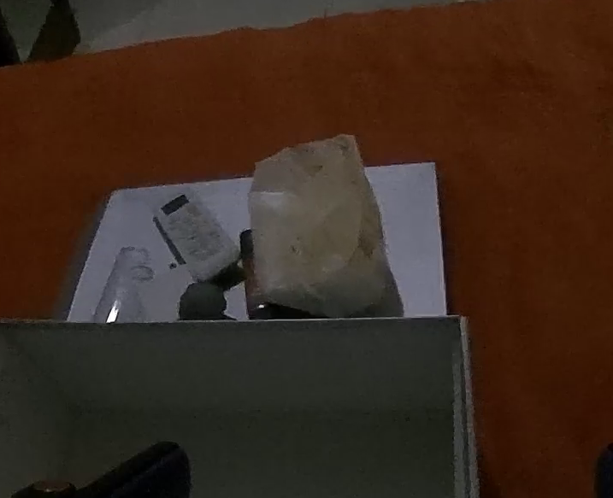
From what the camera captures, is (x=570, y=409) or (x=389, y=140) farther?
(x=389, y=140)

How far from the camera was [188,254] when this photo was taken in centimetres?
65.8

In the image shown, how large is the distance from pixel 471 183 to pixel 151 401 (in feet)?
1.305

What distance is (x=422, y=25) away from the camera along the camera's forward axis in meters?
0.894

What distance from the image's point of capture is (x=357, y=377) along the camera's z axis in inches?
18.95

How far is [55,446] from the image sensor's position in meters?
0.515

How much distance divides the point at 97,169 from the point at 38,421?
15.09 inches

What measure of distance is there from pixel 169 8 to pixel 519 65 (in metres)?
1.890

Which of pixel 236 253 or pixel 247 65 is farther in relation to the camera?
pixel 247 65

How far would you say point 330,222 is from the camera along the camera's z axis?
53.3cm

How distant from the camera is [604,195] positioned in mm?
640

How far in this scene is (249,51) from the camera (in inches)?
35.81

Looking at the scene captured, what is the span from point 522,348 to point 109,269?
42.8 centimetres

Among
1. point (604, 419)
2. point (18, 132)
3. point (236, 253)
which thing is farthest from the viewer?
point (18, 132)

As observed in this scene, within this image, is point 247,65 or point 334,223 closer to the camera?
point 334,223

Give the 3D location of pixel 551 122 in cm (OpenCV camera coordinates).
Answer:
(28.9, -15.8, 72.2)

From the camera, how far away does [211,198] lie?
715 mm

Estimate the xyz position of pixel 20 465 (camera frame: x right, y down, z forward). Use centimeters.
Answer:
(-23.7, 16.5, 46.2)

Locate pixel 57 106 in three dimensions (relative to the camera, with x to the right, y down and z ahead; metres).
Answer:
(-0.378, -0.219, 0.906)

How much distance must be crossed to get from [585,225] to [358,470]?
1.131ft

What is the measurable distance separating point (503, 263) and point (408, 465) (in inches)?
8.94

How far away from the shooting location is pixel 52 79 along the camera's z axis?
3.167ft

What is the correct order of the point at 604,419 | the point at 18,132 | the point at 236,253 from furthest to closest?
the point at 18,132 → the point at 236,253 → the point at 604,419
